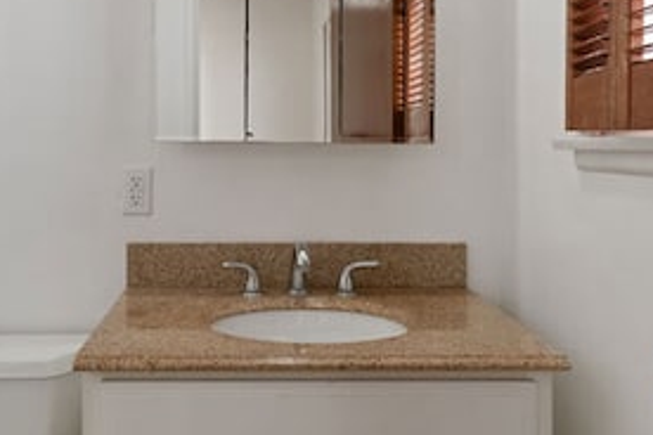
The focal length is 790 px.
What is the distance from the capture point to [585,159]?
1.47 m

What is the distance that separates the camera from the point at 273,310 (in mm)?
1766

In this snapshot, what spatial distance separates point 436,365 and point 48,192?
3.36ft

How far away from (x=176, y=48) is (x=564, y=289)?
3.27 ft

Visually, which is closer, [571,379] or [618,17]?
[618,17]

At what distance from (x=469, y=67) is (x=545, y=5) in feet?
1.00

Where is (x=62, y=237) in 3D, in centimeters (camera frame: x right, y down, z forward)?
(-64, 5, 187)

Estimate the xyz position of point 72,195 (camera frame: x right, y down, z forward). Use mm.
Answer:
(-620, -55, 1866)

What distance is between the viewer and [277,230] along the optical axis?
6.35 ft

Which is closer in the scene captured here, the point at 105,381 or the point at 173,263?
the point at 105,381

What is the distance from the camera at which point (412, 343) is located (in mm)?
1469

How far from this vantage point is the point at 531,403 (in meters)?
1.43

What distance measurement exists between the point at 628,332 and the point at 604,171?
10.7 inches

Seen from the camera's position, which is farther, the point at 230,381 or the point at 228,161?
the point at 228,161

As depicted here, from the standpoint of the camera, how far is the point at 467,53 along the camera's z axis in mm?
1939

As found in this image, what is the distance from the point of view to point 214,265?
1911 mm

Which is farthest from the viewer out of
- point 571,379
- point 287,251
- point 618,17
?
point 287,251

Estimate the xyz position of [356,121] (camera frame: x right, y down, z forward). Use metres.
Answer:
(0.07, -0.23, 1.85)

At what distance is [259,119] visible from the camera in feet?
5.97

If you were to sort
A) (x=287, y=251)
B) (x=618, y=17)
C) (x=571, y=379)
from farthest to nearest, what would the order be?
(x=287, y=251) → (x=571, y=379) → (x=618, y=17)

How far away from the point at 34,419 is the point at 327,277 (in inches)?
28.9

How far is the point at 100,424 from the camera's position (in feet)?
4.43

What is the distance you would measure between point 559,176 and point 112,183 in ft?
3.34
